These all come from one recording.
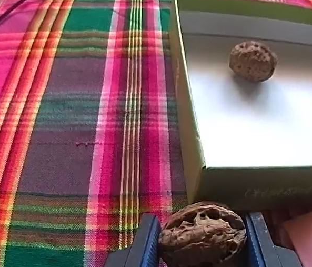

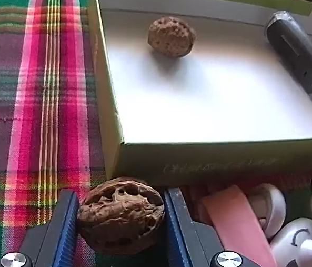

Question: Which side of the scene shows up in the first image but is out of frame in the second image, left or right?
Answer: left

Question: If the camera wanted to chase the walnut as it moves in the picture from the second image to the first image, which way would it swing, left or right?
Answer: right

